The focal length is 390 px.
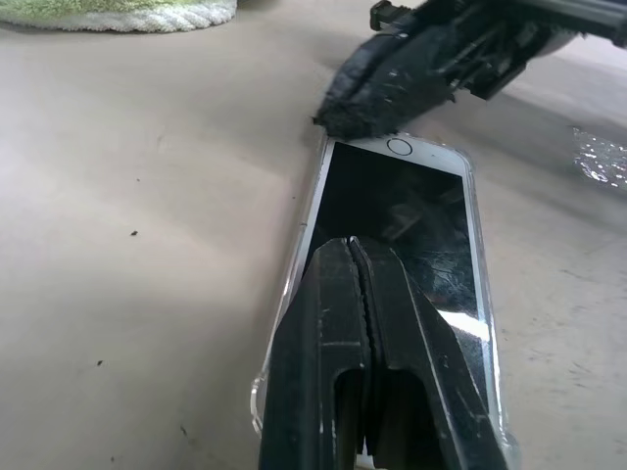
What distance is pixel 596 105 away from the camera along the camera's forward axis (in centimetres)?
22.1

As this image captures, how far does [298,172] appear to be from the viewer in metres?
0.136

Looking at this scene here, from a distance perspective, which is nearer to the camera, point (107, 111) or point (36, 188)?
point (36, 188)

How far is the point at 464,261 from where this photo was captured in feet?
0.400

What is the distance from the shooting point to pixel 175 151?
132mm

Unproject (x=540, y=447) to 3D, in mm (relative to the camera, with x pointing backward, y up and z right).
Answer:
(-91, -50, 54)

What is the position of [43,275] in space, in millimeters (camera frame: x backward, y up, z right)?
(-95, -10, -67)

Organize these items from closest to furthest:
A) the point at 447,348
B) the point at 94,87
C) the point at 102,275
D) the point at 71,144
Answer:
the point at 447,348 < the point at 102,275 < the point at 71,144 < the point at 94,87

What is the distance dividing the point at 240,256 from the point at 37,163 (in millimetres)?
71

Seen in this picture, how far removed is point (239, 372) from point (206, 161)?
0.074 m

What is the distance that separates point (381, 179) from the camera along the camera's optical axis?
136 mm

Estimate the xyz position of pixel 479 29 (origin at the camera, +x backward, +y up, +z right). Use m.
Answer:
(-0.127, 0.068, 0.055)

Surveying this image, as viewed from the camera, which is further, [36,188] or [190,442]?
[36,188]

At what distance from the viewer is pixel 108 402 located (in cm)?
8.0

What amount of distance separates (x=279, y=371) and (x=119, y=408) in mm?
42

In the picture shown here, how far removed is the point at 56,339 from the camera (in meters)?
0.086

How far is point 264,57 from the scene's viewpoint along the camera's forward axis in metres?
0.187

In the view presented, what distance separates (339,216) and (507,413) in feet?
0.229

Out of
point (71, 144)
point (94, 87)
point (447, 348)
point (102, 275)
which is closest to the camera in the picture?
point (447, 348)

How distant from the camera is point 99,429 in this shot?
76 mm

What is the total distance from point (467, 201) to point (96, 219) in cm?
12.2

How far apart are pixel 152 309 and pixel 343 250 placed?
0.049 metres
